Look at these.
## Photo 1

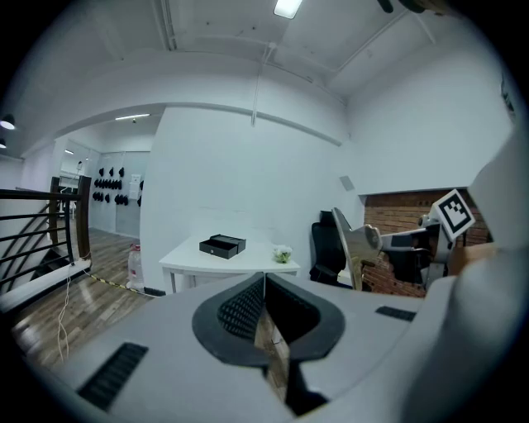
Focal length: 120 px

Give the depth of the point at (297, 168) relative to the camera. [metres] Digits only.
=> 1.36
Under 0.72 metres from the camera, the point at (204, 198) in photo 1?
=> No.
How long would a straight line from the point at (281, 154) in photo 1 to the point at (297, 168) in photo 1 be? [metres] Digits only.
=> 0.25
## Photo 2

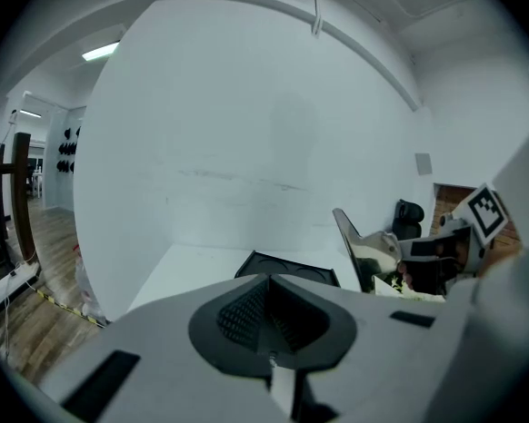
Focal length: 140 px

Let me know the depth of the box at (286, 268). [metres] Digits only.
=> 0.36
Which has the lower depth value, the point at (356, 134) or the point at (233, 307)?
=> point at (233, 307)
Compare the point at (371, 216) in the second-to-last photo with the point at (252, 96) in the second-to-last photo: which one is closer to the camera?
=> point at (252, 96) in the second-to-last photo
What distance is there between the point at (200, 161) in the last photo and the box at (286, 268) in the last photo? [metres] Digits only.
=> 0.45
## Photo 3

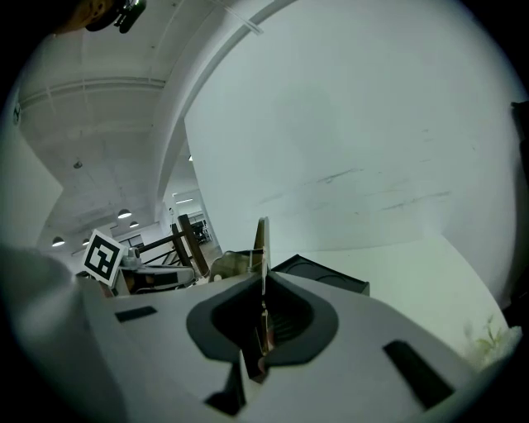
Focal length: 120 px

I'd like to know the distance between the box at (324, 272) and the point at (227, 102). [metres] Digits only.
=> 0.95
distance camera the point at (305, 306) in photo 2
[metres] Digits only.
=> 0.06
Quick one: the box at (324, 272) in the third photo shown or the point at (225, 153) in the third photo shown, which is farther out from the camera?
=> point at (225, 153) in the third photo shown
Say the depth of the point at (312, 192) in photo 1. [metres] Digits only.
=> 1.42
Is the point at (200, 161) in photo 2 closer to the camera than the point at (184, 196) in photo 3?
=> Yes.
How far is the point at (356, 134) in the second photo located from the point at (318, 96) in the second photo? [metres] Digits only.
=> 0.28
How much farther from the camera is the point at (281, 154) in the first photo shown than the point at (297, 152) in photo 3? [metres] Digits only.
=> 0.85
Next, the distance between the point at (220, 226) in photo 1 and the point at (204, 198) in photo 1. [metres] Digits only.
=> 0.30
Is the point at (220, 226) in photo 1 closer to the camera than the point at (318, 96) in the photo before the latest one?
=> No.
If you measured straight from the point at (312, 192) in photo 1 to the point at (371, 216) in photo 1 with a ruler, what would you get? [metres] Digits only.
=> 0.91
